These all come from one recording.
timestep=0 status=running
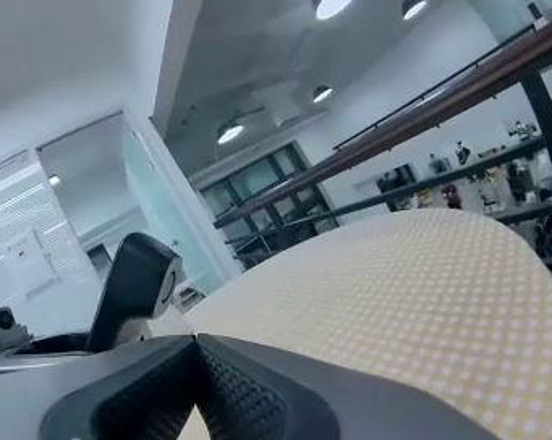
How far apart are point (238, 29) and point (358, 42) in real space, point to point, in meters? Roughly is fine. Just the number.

3.3

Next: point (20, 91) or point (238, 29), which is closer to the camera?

point (20, 91)

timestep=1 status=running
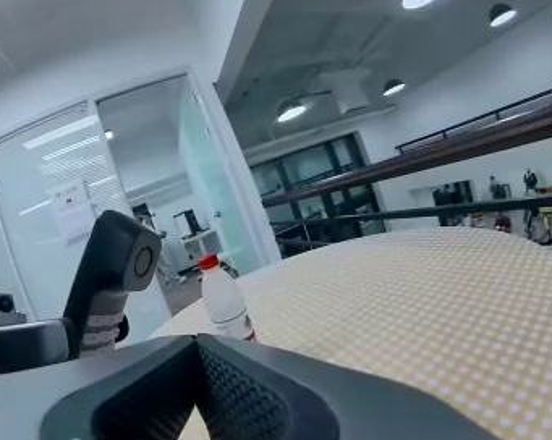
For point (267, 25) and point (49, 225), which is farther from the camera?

point (267, 25)

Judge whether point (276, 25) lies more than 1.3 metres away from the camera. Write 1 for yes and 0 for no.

1

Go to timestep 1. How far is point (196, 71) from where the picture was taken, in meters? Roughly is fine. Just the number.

1.9

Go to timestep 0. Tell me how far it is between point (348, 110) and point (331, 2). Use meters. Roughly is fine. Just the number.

4.8

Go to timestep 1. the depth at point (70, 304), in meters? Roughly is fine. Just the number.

0.1

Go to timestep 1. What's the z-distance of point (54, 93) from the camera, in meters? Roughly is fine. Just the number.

1.4

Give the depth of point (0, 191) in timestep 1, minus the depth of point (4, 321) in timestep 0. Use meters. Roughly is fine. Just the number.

1.1

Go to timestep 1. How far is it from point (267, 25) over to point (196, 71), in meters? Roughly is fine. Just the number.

1.9

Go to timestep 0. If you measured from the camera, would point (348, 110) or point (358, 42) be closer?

point (358, 42)

